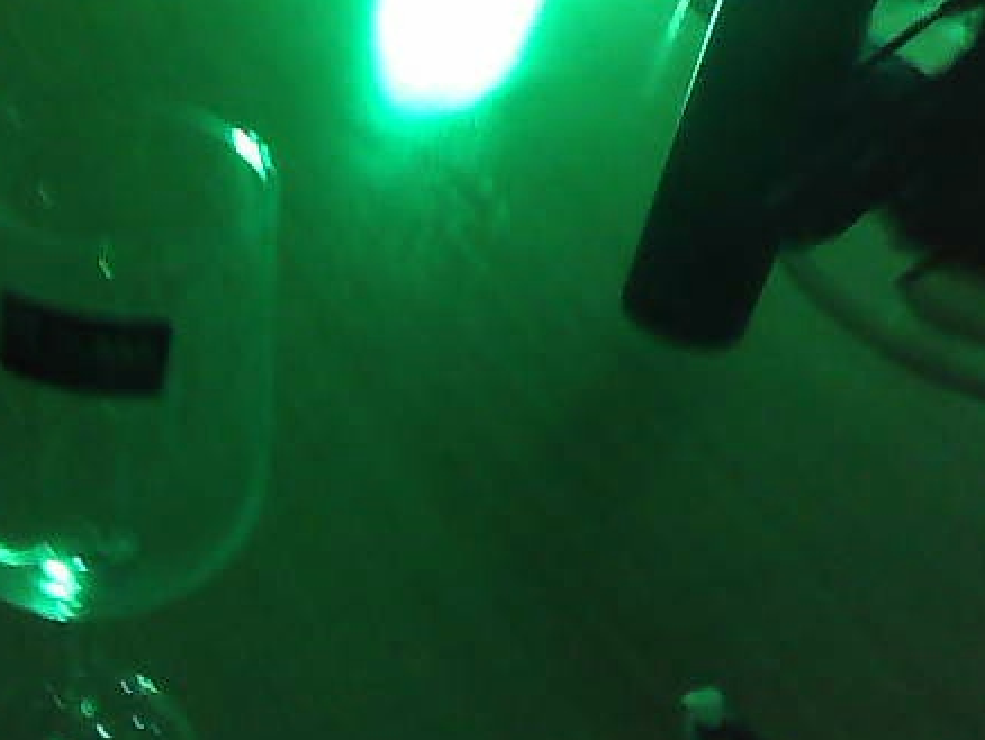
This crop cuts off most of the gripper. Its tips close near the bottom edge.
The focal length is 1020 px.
how far left-right is the dark label at pixel x=113, y=356 relative to the hand
(Unit: cm) Digits only. Positive means right. -3.9
If we only count the gripper's forward direction, how far is the dark label at pixel x=113, y=356 from the fingertips (cm)? Digits only. 8.5
